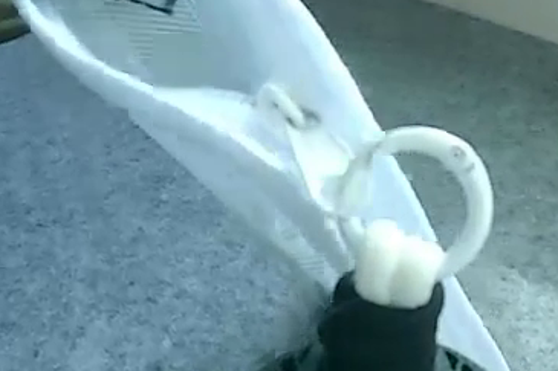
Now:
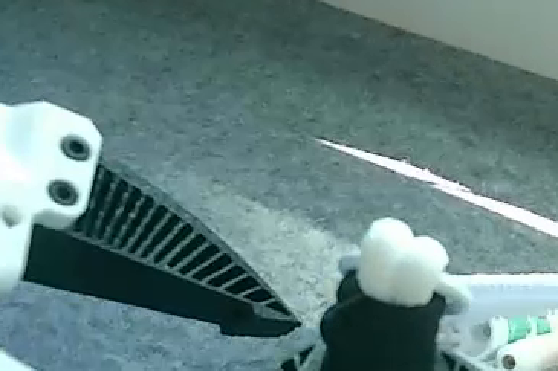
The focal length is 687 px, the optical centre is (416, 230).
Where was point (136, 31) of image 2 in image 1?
[403, 82]
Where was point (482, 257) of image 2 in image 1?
out of view
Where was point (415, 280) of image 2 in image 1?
moved
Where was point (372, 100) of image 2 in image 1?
out of view
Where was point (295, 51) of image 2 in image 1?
out of view
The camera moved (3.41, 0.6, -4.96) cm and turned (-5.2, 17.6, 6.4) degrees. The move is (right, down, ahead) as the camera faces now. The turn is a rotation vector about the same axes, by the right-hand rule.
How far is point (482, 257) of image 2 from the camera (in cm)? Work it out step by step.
Match in image 1: out of view, so can't triangulate
Depth ≈ 37.5 cm
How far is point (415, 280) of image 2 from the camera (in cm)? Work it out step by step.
Match in image 1: it moved, so can't triangulate
Depth ≈ 9.6 cm
